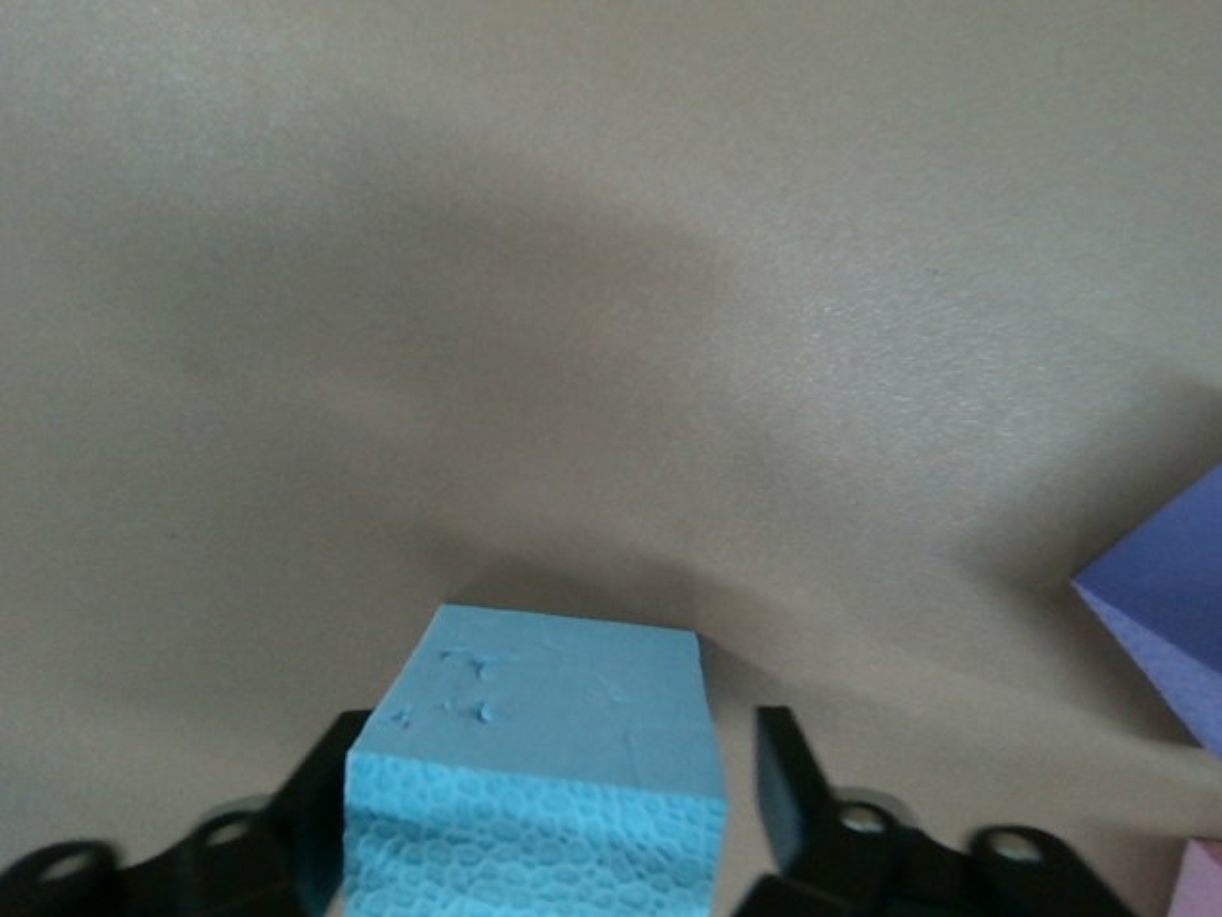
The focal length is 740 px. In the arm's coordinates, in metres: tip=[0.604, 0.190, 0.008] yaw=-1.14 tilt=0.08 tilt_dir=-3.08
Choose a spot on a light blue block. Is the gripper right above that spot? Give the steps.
Light blue block: at (547, 765)
Where the gripper would land: (567, 730)
Error right in the image ≈ 0.001 m
Error up in the image ≈ 0.022 m (as if seen from straight overhead; perspective puts the point's pixel below the landing spot)
Image right, in the arm's axes = (cos(yaw), sin(yaw)) = (cos(-1.14), sin(-1.14)) = (0.418, -0.909)
Image up, in the arm's axes = (-sin(yaw), cos(yaw)) = (0.909, 0.418)
Move = error right · image right + error up · image up = 0.001 · (0.418, -0.909) + 0.022 · (0.909, 0.418) = (0.020, 0.008) m
Goal = tip + move = (0.604, 0.190) + (0.020, 0.008) = (0.624, 0.198) m
Distance to move = √(0.020² + 0.008²) = 0.022 m
Lined up (within 0.02 m)? 0.022 ≥ 0.02, so no
